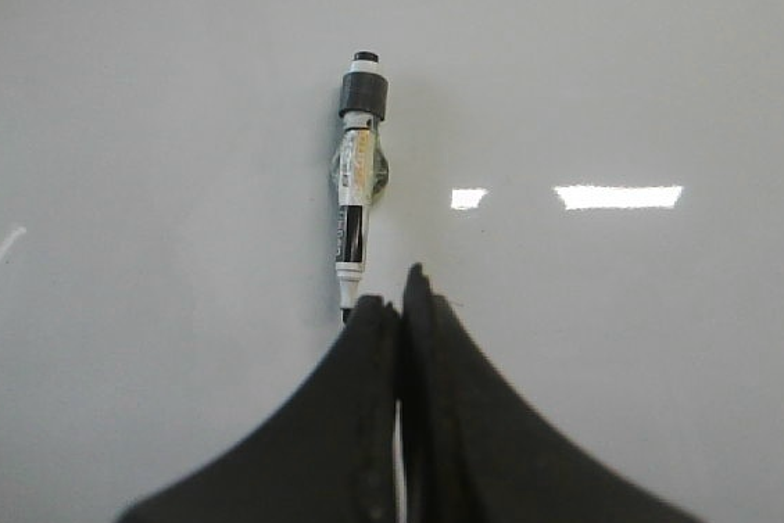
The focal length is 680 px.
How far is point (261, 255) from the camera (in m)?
0.36
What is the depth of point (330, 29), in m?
0.38
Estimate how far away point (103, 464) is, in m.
0.35
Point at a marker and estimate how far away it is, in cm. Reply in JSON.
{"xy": [358, 163], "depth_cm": 34.1}
